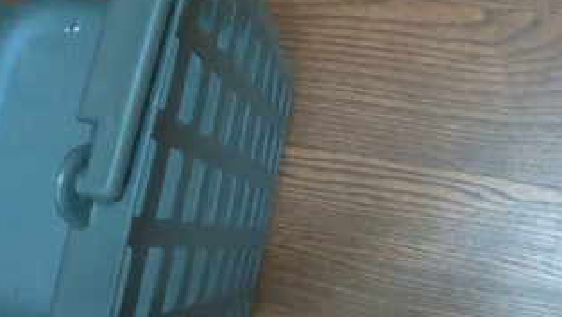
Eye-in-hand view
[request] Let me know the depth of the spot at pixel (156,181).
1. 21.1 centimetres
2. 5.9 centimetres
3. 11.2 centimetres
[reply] 1.
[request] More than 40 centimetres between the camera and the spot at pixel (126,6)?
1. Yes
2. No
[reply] 2.
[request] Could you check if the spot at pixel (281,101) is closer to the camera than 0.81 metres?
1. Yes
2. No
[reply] 1.
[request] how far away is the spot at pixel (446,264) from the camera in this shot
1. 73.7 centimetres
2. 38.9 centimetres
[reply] 2.
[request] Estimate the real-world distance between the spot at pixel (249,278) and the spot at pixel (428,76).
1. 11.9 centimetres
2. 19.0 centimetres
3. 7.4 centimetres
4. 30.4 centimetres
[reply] 2.
